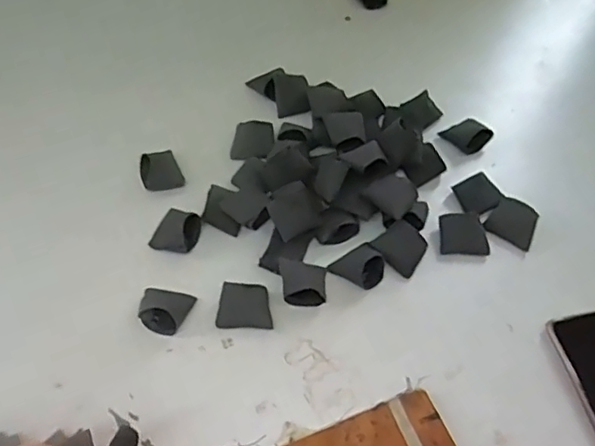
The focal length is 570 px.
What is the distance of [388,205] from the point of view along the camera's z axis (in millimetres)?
489

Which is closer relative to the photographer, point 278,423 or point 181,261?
point 278,423

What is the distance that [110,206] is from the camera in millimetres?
512

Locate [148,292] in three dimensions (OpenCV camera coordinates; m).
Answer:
(-0.119, 0.056, 0.454)

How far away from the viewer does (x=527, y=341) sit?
462 millimetres

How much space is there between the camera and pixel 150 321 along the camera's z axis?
0.434 meters

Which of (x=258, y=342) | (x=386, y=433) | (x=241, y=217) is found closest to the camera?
(x=386, y=433)

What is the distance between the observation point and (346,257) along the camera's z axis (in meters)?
0.487

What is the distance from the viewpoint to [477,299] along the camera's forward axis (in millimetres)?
480

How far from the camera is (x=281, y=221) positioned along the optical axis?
1.559 ft

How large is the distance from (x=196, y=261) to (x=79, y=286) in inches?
3.83

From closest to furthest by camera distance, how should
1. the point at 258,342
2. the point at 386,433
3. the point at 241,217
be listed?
the point at 386,433
the point at 258,342
the point at 241,217

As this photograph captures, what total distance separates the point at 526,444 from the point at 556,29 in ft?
1.653

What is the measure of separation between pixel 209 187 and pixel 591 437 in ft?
1.168

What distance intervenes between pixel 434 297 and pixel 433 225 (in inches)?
2.70

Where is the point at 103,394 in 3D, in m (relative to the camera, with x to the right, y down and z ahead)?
(-0.142, 0.125, 0.412)

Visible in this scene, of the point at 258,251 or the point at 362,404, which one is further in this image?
the point at 258,251

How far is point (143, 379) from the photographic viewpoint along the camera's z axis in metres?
0.421

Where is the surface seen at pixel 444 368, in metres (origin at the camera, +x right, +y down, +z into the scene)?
(0.113, 0.112, 0.444)

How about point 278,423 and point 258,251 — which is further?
point 258,251

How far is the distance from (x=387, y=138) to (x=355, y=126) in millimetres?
31

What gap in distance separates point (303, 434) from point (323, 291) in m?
0.111

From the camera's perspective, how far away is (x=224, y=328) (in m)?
0.447
